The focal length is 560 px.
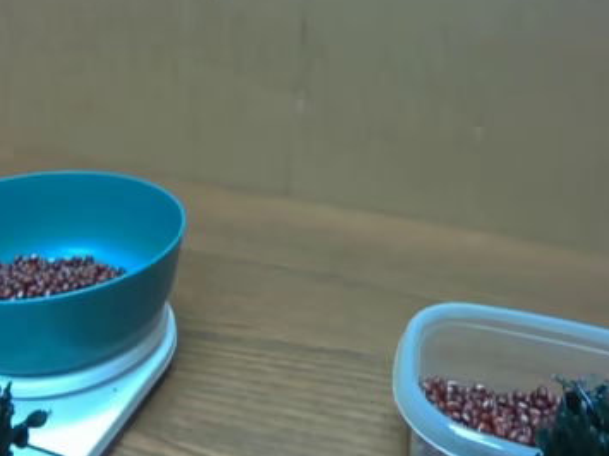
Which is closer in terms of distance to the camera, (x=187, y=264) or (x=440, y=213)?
(x=187, y=264)

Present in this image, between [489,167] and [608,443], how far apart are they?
540mm

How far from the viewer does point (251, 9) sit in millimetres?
587

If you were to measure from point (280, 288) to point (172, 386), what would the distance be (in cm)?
14.4

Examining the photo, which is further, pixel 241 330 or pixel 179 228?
pixel 241 330

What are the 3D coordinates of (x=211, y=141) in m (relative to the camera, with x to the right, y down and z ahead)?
(-0.110, -0.103, 0.657)

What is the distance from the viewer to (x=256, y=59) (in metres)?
0.607

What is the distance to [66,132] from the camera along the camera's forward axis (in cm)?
70.1

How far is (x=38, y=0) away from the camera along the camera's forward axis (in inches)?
25.22

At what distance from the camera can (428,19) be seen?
551 millimetres

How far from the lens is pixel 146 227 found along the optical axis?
39.3 centimetres

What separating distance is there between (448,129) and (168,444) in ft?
1.374

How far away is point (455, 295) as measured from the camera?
49.3cm

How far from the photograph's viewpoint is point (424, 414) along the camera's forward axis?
0.262 meters

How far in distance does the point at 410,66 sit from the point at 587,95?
17.1 cm

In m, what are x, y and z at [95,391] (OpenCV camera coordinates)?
(-0.122, 0.095, 0.320)

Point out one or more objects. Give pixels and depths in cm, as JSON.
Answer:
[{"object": "brown cardboard wall", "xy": [428, 62], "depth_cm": 56.6}]

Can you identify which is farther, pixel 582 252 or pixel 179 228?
pixel 582 252
